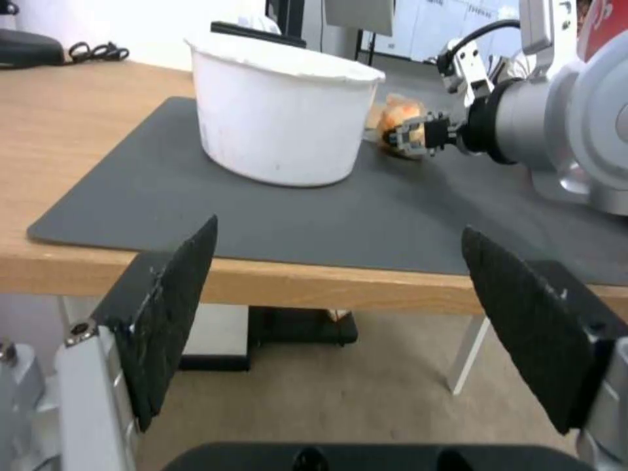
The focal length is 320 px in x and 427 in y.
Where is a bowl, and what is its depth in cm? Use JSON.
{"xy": [281, 124], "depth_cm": 31.2}
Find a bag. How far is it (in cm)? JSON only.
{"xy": [399, 112], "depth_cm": 47.4}
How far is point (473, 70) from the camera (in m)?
0.394
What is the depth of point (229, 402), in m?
1.060
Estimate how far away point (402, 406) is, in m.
1.157
